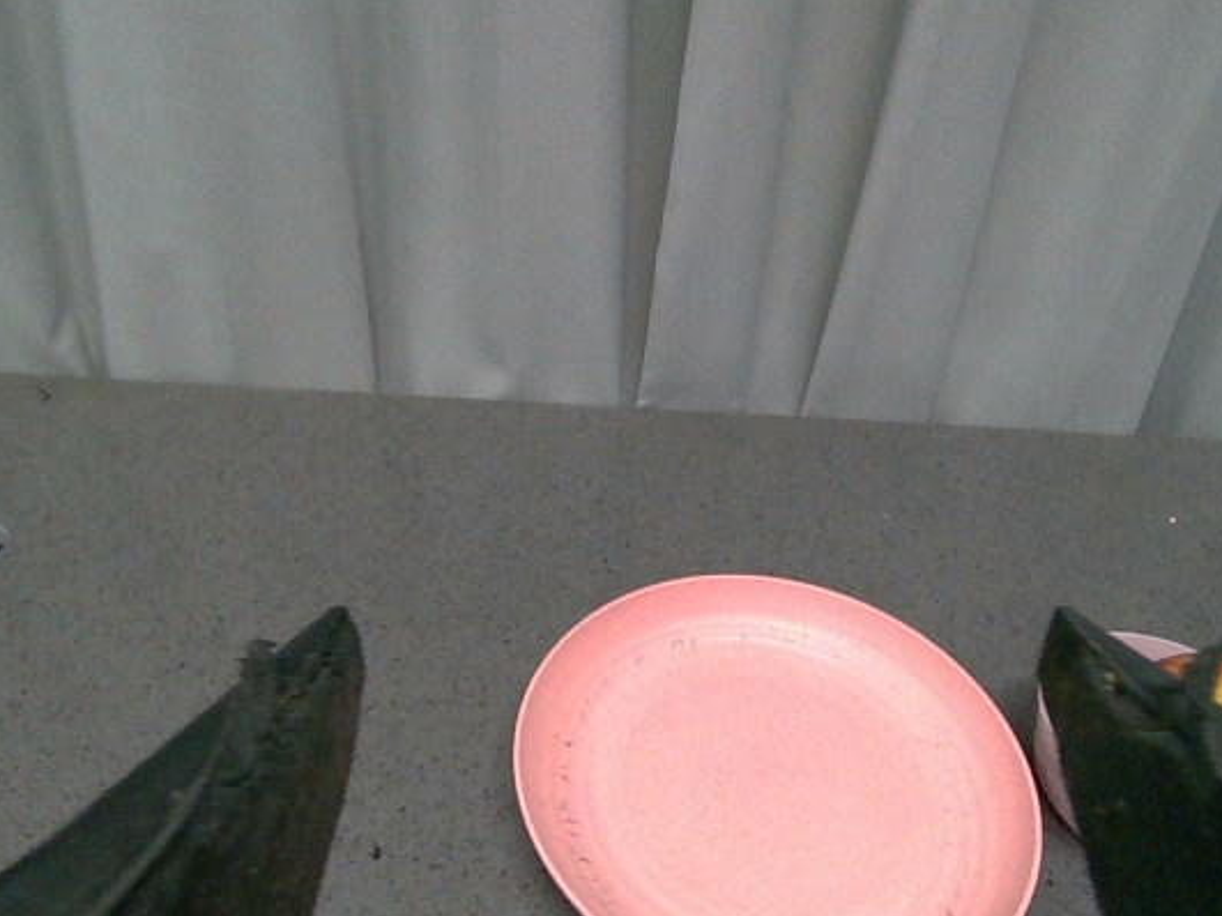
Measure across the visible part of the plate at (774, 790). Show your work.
Physical span ~ 22.2 cm
Opposite edges: (518, 791), (1034, 791)
Span in pixels = 1034 - 518 = 516 px
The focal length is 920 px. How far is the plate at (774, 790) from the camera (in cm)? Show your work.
Depth = focal length * physical span / span in pixels = 920 * 22.2 / 516 = 39.6 cm
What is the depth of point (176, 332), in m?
0.690
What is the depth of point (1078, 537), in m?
0.600
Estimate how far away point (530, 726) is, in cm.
40.9
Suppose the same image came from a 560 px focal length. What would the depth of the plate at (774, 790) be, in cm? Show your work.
Depth = focal length * physical span / span in pixels = 560 * 22.2 / 516 = 24.1 cm
